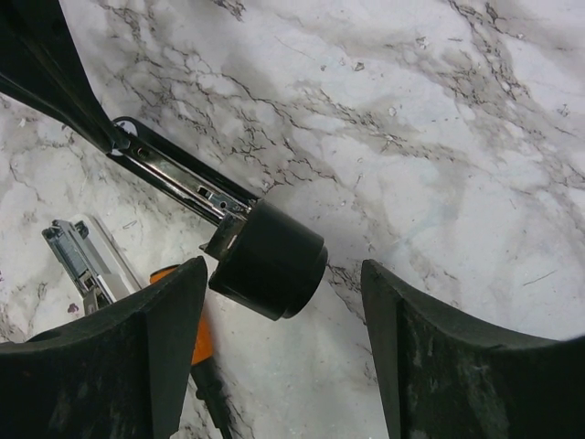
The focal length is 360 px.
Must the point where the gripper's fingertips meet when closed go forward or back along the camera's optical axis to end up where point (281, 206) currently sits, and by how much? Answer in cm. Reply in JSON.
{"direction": "forward", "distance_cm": 9.8}

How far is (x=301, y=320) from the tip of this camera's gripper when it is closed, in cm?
9.5

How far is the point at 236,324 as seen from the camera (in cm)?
24.1

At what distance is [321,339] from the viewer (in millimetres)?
228

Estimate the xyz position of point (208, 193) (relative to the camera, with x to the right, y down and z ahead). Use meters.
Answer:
(-0.056, -0.019, 0.232)

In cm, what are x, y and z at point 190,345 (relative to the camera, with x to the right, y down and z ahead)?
(-3.8, 4.5, 12.9)

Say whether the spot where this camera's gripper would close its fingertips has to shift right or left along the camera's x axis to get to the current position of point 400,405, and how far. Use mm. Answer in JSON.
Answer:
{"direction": "right", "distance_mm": 34}

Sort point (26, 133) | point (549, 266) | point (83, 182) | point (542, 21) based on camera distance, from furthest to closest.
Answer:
point (26, 133), point (83, 182), point (542, 21), point (549, 266)

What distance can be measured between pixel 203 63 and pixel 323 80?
0.321 feet

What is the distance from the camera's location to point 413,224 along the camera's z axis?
0.226 meters

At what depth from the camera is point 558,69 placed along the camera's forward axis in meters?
0.222

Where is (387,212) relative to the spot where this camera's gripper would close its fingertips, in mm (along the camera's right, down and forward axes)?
(65, -26, 82)

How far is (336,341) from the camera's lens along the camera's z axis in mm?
225

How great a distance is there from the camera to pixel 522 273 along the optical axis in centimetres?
20.9

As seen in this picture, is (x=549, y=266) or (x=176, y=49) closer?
(x=549, y=266)

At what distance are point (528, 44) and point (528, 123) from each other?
0.054 metres

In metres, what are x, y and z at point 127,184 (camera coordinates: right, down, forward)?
(-0.130, -0.029, 0.277)

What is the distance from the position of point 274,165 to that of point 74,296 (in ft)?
0.602

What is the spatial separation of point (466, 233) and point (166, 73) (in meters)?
0.252

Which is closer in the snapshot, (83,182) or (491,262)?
(491,262)

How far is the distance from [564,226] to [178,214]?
250mm

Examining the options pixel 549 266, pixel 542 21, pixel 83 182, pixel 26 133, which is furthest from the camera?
pixel 26 133

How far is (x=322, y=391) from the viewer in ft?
0.730

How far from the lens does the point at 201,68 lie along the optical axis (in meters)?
0.279

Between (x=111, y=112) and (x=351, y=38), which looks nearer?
(x=351, y=38)

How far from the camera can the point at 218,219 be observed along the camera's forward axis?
0.229 metres

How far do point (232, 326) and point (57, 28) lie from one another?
0.636 ft
